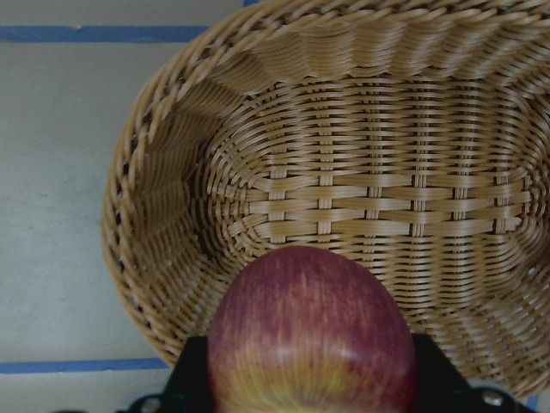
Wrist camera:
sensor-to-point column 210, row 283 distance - 278 mm.
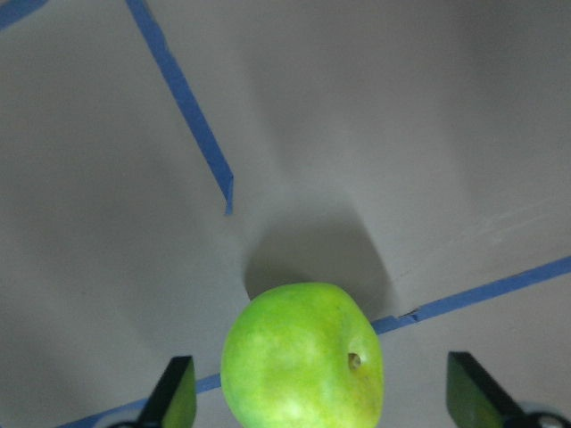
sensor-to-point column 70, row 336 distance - 267 mm.
